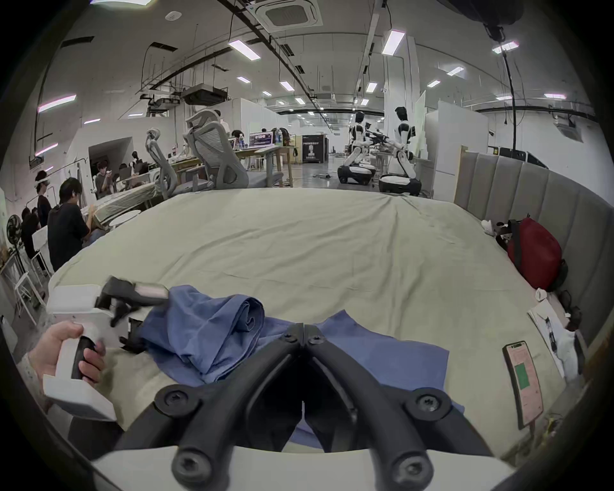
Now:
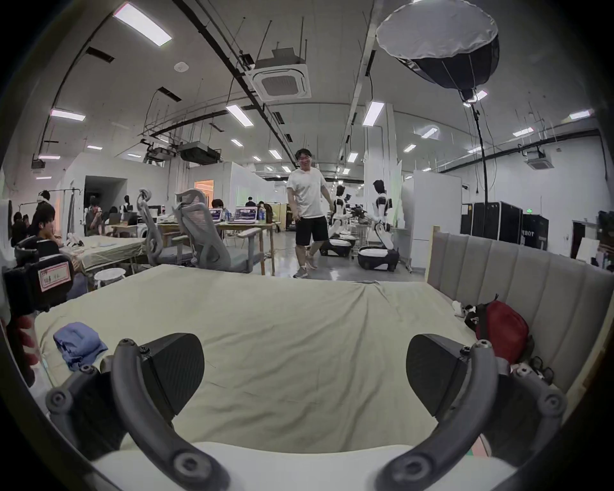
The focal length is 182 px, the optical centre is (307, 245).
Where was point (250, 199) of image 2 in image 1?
[264, 130]
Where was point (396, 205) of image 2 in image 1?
[419, 136]
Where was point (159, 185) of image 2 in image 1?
[166, 134]
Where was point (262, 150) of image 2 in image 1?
[271, 84]
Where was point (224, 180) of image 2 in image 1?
[234, 117]
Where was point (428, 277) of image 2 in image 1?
[454, 198]
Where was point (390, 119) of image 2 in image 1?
[412, 51]
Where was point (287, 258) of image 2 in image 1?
[304, 186]
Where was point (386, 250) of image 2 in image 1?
[408, 179]
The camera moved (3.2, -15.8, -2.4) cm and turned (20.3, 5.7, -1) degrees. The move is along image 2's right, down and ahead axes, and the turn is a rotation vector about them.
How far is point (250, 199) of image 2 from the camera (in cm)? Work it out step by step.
In image 1: (264, 130)
Lens distortion: too large to triangulate
Depth ≈ 737.6 cm
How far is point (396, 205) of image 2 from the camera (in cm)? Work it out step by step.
In image 1: (419, 136)
Lens distortion: too large to triangulate
Depth ≈ 334.2 cm
